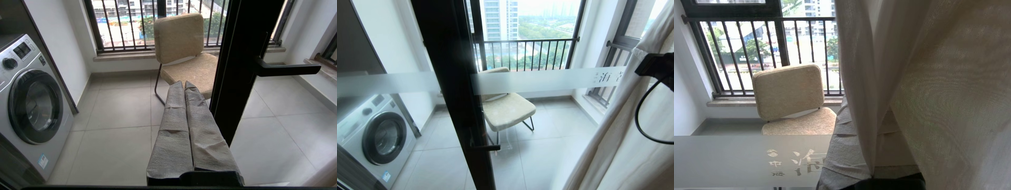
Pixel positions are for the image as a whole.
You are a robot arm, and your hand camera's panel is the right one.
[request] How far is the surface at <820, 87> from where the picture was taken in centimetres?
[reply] 170 cm.
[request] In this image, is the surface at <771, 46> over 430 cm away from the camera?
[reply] Nope.
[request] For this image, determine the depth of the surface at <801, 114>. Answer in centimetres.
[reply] 170 cm.
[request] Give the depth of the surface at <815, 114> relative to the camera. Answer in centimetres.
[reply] 170 cm.
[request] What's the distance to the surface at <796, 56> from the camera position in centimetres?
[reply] 193 cm.
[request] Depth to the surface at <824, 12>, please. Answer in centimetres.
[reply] 174 cm.
